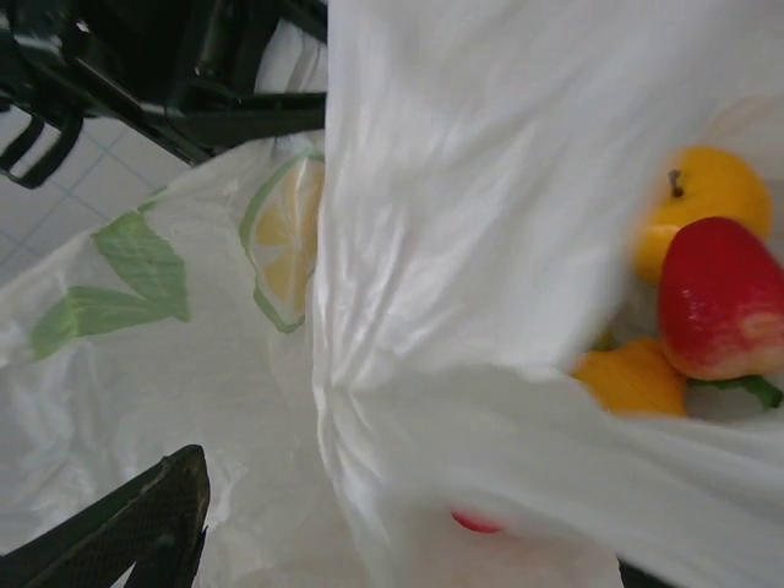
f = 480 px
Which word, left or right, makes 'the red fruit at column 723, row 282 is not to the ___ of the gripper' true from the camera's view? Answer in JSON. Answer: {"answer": "left"}
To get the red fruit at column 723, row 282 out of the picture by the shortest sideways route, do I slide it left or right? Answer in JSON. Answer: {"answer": "right"}
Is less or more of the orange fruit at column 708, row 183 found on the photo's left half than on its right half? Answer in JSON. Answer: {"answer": "less"}
